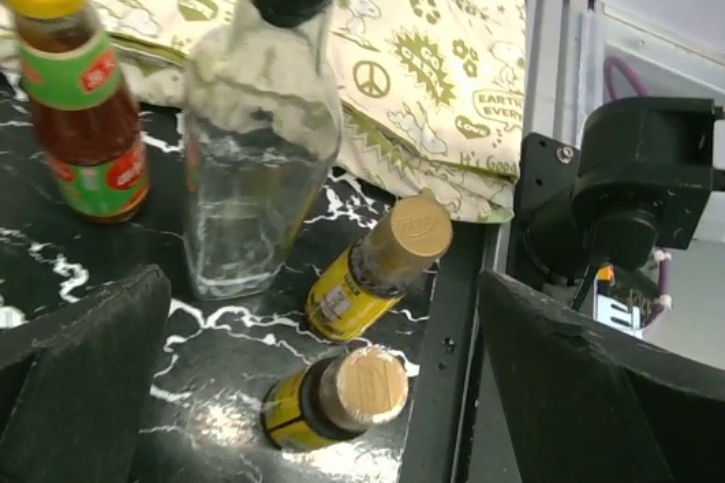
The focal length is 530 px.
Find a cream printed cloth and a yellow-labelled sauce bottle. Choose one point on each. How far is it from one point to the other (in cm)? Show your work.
Cream printed cloth: pixel (428, 38), depth ≈ 43.6 cm
Yellow-labelled sauce bottle: pixel (369, 277), depth ≈ 25.5 cm
Difference across the image ≈ 18.5 cm
Depth difference = 43.6 - 25.5 = 18.1 cm
Distance = sqrt(difference across the image^2 + depth difference^2) = sqrt(18.5^2 + 18.1^2) = 25.9 cm
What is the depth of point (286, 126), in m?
0.179
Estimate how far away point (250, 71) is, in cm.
16.6
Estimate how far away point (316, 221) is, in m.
0.384
